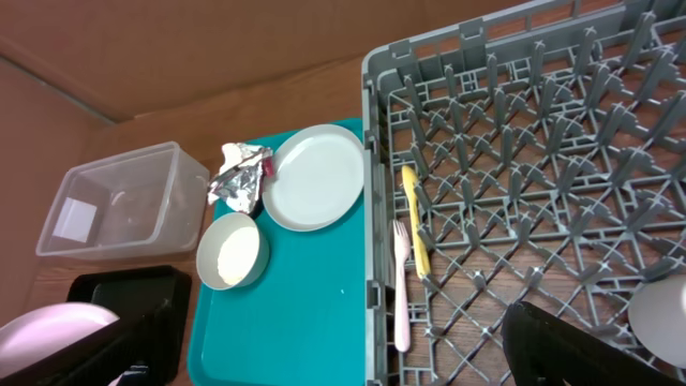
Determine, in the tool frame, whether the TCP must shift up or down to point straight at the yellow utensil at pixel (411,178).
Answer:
down
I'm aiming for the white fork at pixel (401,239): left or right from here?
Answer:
right
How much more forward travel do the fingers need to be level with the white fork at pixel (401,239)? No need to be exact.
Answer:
0.31 m
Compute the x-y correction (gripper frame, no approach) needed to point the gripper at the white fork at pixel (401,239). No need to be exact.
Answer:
0.08 m right, then 0.17 m down
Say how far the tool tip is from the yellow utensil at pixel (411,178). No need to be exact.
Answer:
0.39 m
